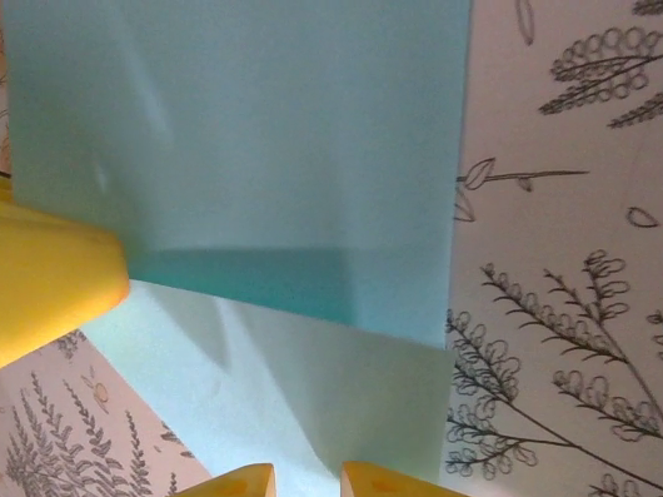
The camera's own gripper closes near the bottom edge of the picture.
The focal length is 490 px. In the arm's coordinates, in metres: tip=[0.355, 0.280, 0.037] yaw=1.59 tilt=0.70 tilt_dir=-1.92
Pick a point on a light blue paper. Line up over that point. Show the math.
Light blue paper: at (264, 147)
Spot straight below the gripper: (362, 445)
Offset right in the picture: about -0.025 m
Offset up in the picture: about 0.065 m
Picture right, in the arm's axes = (cos(yaw), sin(yaw)) = (cos(1.59), sin(1.59)) = (-0.019, 1.000)
Picture up, in the arm's axes = (-sin(yaw), cos(yaw)) = (-1.000, -0.019)
Move = offset right * picture right + offset up * picture up = -0.025 * (-0.019, 1.000) + 0.065 * (-1.000, -0.019) = (-0.065, -0.026) m
Target = tip + move = (0.355, 0.280) + (-0.065, -0.026) = (0.290, 0.254) m
Length of the move = sqrt((-0.065)^2 + (-0.026)^2) = 0.070 m
Lined up to begin with (within 0.02 m)? 0.070 >= 0.02, so no
